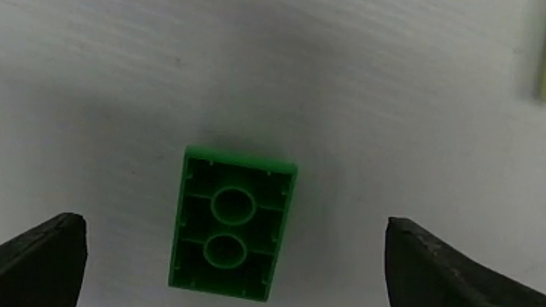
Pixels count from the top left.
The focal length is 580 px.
Can I get the width of the dark green lego seen at (232, 194)? I need it in cm. Answer in JSON.
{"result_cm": 3.1}

